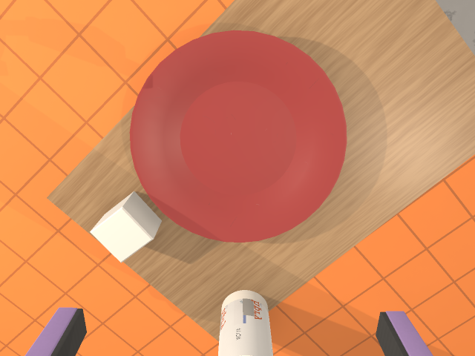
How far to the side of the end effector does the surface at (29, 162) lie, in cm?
20.1 centimeters to the left

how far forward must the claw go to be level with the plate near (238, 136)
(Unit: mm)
about 239 millimeters

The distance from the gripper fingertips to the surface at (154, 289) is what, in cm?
about 30.7 centimeters

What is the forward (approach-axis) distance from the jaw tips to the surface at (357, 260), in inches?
about 9.3 inches

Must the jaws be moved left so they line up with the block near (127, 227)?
yep

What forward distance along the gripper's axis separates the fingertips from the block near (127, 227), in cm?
about 19.9 centimeters

